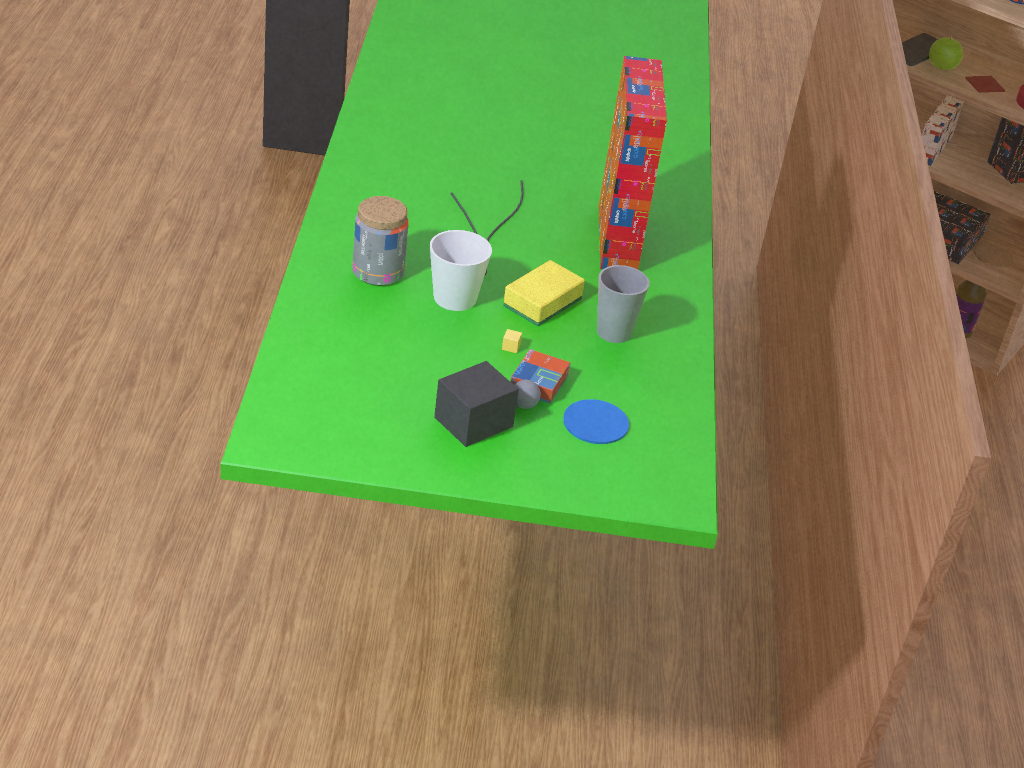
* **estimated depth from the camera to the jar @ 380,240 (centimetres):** 242
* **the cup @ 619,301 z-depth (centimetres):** 238
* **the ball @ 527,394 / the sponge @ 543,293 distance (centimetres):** 23
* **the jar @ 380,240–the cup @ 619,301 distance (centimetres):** 36
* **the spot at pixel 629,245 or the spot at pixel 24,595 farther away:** spot at pixel 24,595
